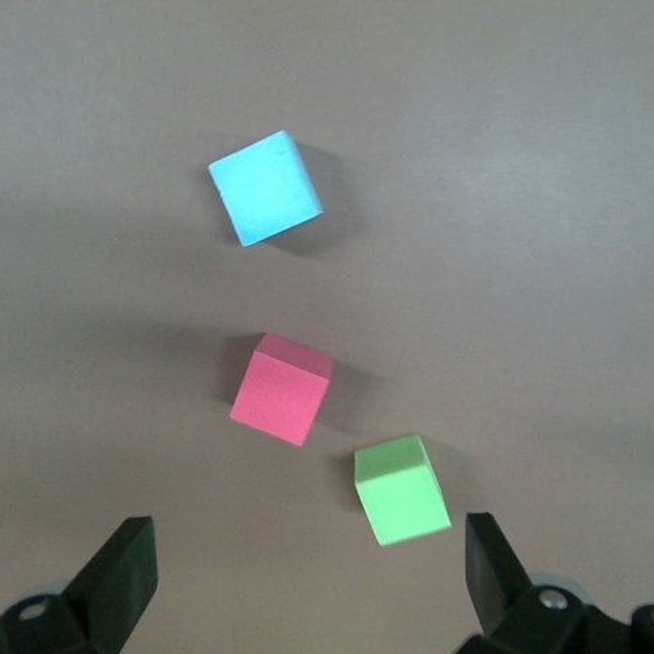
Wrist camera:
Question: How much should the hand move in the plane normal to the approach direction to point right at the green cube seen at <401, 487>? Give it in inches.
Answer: Right: 2.2 in / down: 3.6 in.

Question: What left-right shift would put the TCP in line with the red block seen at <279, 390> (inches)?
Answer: Left: 1.5 in.

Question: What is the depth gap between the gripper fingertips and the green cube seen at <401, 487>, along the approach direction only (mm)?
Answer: About 237 mm.

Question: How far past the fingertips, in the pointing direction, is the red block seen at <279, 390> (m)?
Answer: About 0.236 m.

